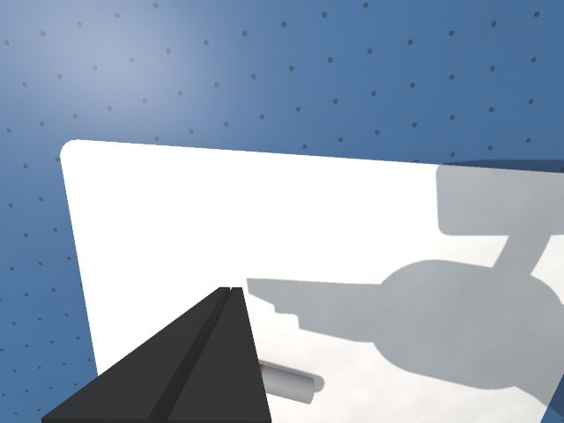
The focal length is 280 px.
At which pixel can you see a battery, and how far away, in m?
[287, 384], 0.165 m

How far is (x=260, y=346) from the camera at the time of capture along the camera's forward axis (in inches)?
6.76

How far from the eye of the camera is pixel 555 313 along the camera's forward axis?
6.33 inches

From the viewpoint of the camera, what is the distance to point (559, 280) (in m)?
0.154

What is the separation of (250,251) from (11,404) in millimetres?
211

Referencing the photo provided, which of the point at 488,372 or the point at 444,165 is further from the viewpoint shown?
the point at 488,372

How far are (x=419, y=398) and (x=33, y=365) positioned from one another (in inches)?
10.14

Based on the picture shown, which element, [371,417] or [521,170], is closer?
[521,170]

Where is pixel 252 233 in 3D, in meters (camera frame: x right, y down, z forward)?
(-0.016, 0.012, 0.149)

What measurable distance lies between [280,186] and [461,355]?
15.5cm

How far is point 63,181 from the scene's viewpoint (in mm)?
145

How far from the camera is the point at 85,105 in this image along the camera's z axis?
0.134 m

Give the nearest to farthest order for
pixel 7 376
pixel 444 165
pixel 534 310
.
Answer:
pixel 444 165 → pixel 534 310 → pixel 7 376

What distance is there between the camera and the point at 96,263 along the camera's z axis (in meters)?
0.156

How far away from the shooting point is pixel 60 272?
162mm

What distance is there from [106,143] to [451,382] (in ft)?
0.811

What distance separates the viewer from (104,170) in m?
0.140

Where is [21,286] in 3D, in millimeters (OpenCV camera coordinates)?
(-156, 45, 165)
